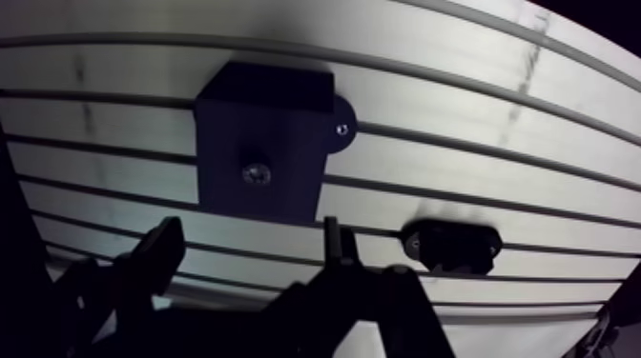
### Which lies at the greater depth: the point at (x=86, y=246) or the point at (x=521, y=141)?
point at (x=86, y=246)

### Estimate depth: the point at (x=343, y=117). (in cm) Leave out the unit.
25.1

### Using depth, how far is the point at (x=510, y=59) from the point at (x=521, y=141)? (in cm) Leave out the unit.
7.3

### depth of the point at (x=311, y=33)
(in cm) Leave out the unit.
22.5

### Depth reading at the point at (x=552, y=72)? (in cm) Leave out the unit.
22.8

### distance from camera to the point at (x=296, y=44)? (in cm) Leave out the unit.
23.5

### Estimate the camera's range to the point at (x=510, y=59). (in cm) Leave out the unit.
22.6

